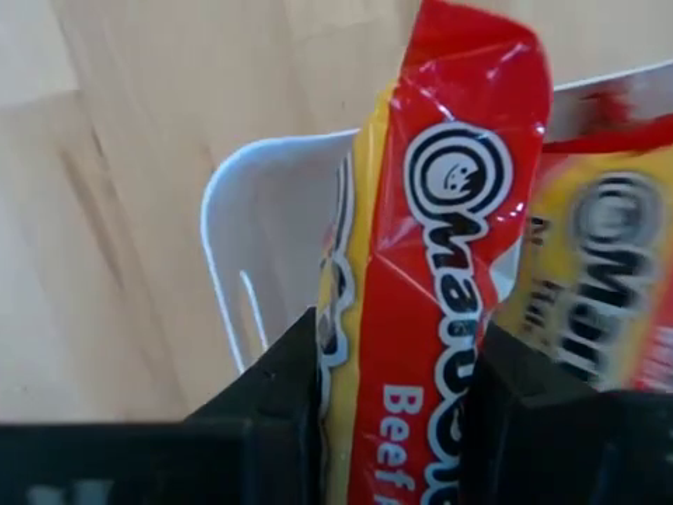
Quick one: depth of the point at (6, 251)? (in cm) 20.1 cm
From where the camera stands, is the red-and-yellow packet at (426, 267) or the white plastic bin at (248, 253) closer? The red-and-yellow packet
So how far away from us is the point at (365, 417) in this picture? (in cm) 6.7 cm
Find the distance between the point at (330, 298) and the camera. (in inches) 2.8 in
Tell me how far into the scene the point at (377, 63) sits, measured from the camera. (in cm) 19.6 cm
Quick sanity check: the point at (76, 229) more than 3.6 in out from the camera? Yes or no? Yes
